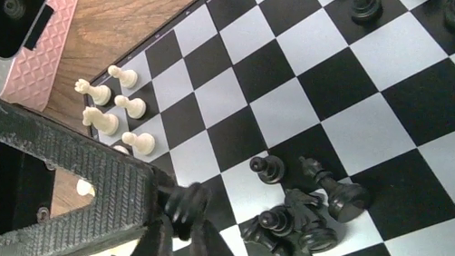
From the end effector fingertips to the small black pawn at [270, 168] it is 10.4 centimeters.
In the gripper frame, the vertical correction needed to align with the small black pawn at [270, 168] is 3.3 centimeters down.
